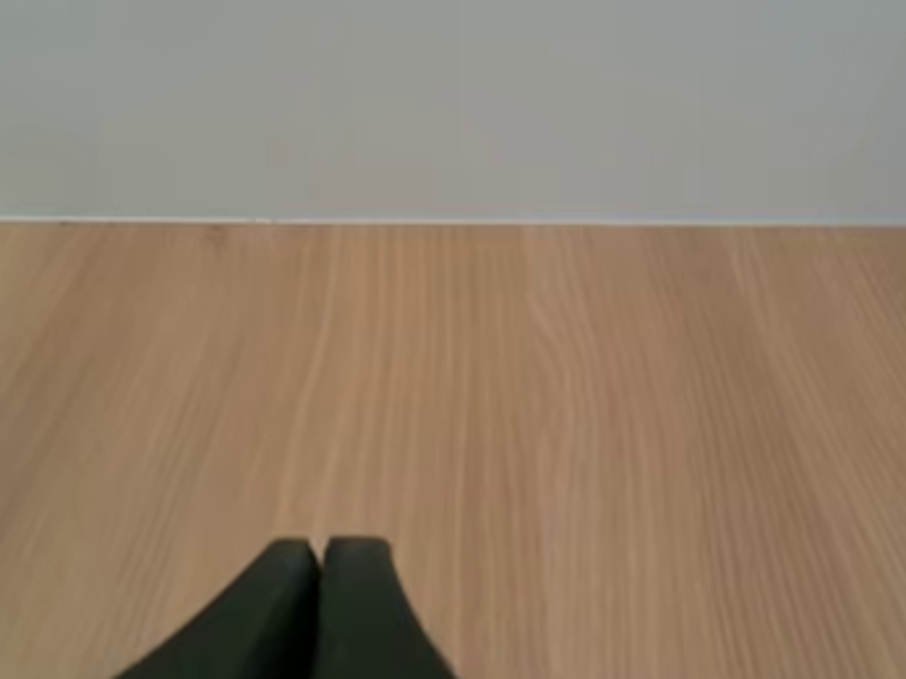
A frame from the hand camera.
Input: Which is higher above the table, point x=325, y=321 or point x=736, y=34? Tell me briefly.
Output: The one that's higher is point x=736, y=34.
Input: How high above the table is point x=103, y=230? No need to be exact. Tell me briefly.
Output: Measured up from the table, point x=103, y=230 is at 0 inches.
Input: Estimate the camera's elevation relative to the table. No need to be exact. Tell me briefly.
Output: The camera is 9 inches above the table.
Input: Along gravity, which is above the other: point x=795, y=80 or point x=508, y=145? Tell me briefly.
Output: Of point x=795, y=80 and point x=508, y=145, point x=795, y=80 is higher.
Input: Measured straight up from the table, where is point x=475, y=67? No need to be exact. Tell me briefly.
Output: Relative to the table, the height of point x=475, y=67 is 3 inches.
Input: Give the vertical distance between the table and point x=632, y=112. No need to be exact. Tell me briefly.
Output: Relative to the table, the height of point x=632, y=112 is 2 inches.
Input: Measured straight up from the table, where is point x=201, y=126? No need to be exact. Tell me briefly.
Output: Point x=201, y=126 is 2 inches above the table.
